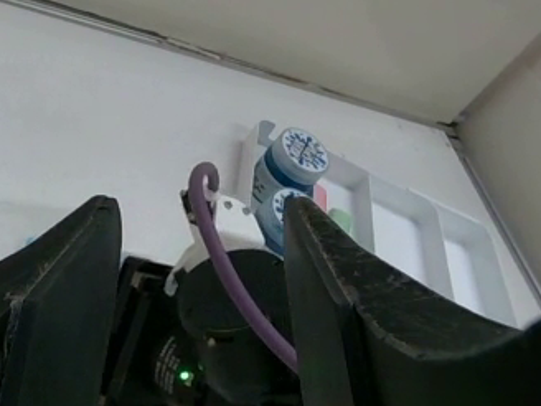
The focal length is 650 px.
Prompt: Tell me the distance between the camera and the point at [291, 215]. Use centimetres. Reply in plain English.
Response: The point at [291, 215] sits about 13.1 cm away.

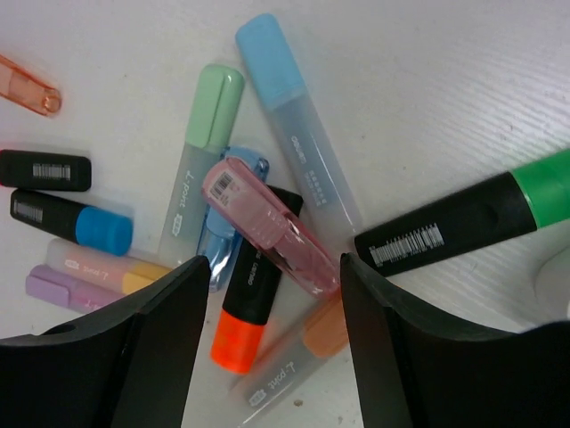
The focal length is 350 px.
Prompt: Tell me the distance between the camera and the point at [153, 226]. Use centimetres. Reply in plain English.
Response: The point at [153, 226] sits about 22.4 cm away.

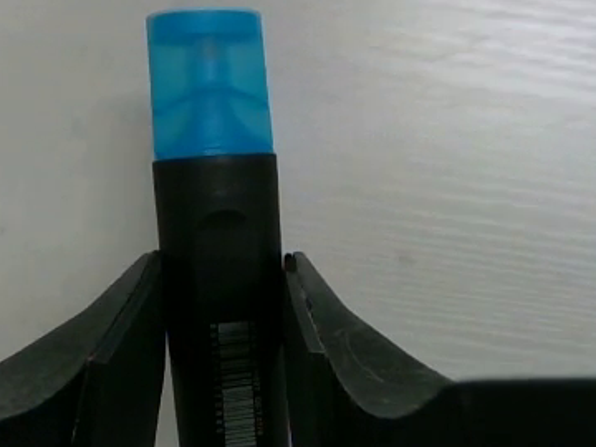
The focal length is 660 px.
Prompt: Tell me the distance between the camera and the point at [547, 300]. Use centimetres. Reply in plain English.
Response: The point at [547, 300] sits about 19.0 cm away.

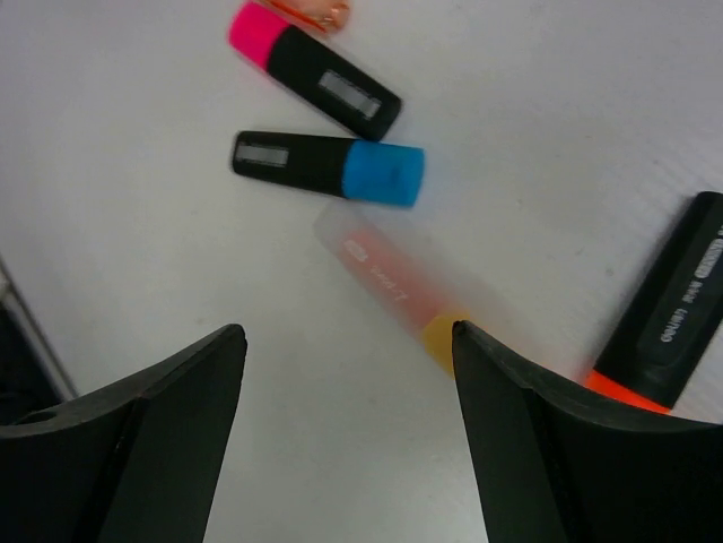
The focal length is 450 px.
Prompt: Tell me the distance between the camera and the point at [501, 422]. Use centimetres. Reply in plain English.
Response: The point at [501, 422] sits about 9.8 cm away.

